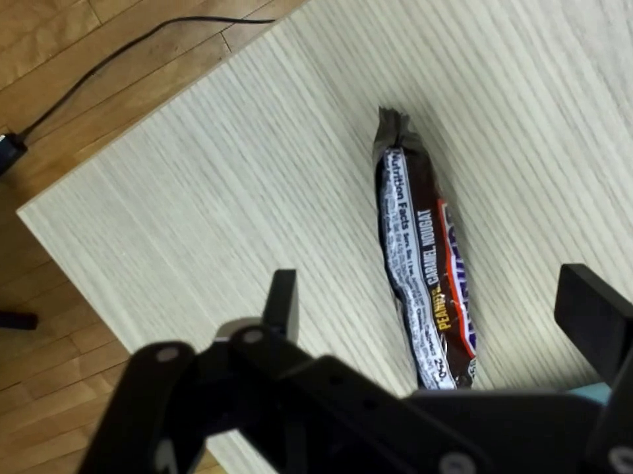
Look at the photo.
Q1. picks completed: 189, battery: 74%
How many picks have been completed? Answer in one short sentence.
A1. 189 picks have been completed.

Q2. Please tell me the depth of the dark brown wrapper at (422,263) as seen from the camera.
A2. ~0.201 m

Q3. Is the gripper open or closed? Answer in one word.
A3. Open

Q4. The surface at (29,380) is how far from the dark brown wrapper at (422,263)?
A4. ~1.380 m

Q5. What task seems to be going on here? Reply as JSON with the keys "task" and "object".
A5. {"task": "reaching to pick up", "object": "candy bar"}

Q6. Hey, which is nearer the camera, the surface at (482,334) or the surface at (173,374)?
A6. the surface at (173,374)

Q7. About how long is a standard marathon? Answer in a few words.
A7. About 42.2 kilometres

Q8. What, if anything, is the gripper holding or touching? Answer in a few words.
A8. Nothing that can be seen

